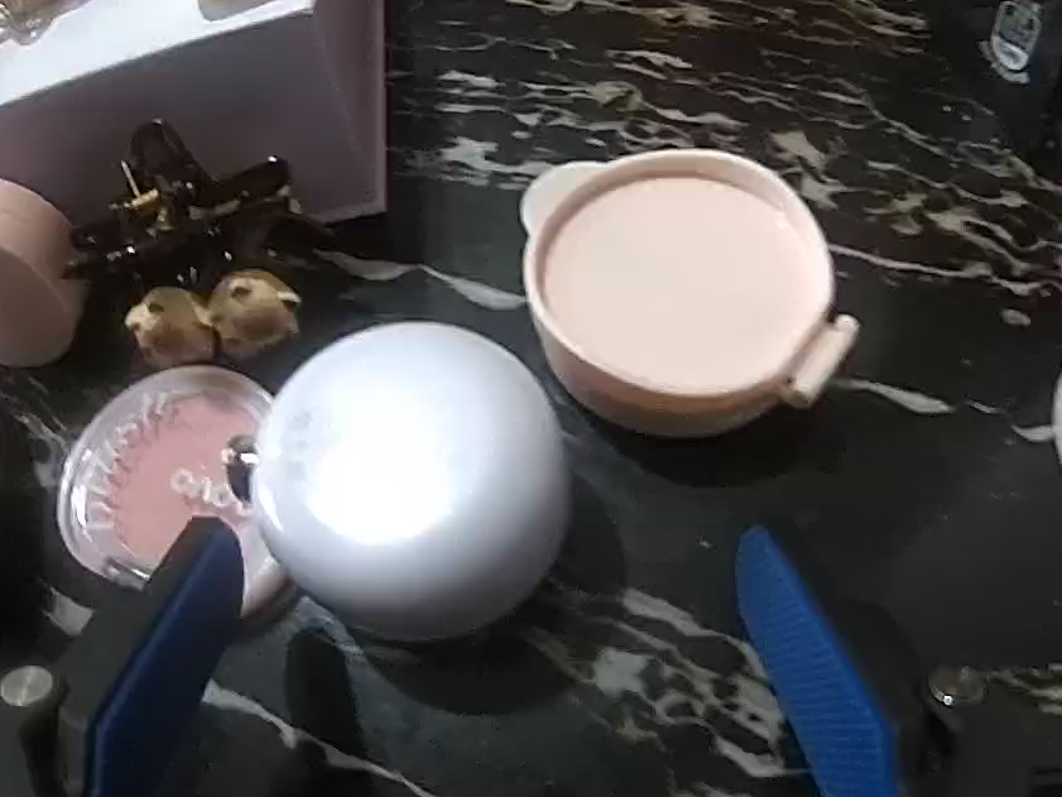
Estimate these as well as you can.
will need to grip the lavender round case seen at x=414, y=480, how wide is it
[cm] Round it. -> about 5 centimetres
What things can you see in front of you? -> I see a shiny pale round case, a pink round container, a clear-rimmed pink compact, a dark claw clip with two small golden-brown pieces beside it, part of a pink object and a pale box on a dark marbled surface.
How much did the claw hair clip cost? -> I can't tell its price from the photo.
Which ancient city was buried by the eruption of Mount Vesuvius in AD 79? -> Pompeii
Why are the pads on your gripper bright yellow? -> They aren't yellow; they're blue.
